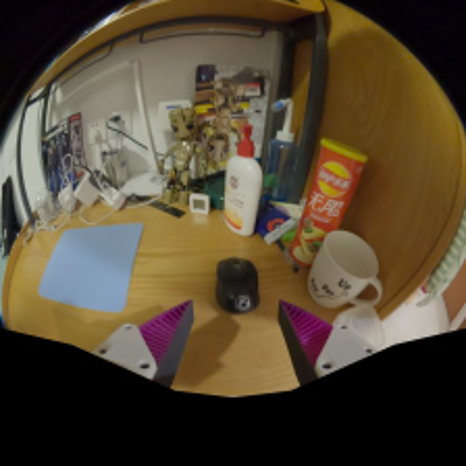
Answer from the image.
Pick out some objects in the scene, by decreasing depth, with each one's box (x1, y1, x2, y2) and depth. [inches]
gold robot figurine: [204, 106, 241, 175]; 18.2 in
white cable: [102, 152, 119, 185]; 16.3 in
blue pump bottle: [262, 100, 297, 202]; 16.2 in
gold robot figurine: [158, 108, 206, 204]; 15.9 in
white power adapter: [75, 173, 100, 206]; 14.9 in
white power adapter: [100, 185, 127, 210]; 14.9 in
gold robot figurine: [210, 79, 243, 112]; 14.1 in
white lotion pump bottle: [225, 125, 262, 235]; 11.0 in
white mug: [308, 231, 383, 308]; 10.2 in
black computer mouse: [216, 258, 260, 314]; 8.8 in
red chip canister: [289, 137, 368, 266]; 7.3 in

